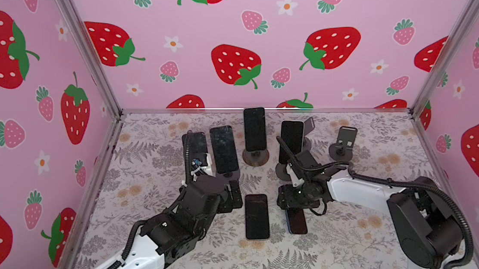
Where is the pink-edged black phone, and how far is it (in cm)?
(257, 220), 93.6 cm
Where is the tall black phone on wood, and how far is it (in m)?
(255, 133), 1.008 m
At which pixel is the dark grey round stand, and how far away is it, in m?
(342, 150), 1.095 m
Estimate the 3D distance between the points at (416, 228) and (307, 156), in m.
0.33
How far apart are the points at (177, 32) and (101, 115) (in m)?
0.44
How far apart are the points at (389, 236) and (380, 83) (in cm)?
56.3
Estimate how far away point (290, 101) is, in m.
1.24
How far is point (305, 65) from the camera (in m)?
1.12
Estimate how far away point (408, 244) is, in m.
0.53
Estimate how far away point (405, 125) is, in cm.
120.2
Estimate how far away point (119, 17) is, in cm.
98.1
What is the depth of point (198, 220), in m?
0.58
